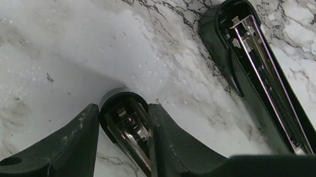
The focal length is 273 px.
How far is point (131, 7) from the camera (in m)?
0.162
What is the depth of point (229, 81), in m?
0.186
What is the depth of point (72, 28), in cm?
15.7
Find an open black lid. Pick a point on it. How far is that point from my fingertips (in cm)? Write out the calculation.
Where the fingertips would meet: at (124, 110), depth ~ 14.9 cm
Open black lid: at (258, 79), depth ~ 16.0 cm
Forward = object depth - fingertip depth = 16.0 - 14.9 = 1.1 cm
Right of the fingertips ~ 7.9 cm
Down from the fingertips ~ -1.6 cm
Distance = sqrt(forward**2 + right**2 + down**2) = sqrt(1.1**2 + 7.9**2 + (-1.6)**2) = 8.1 cm
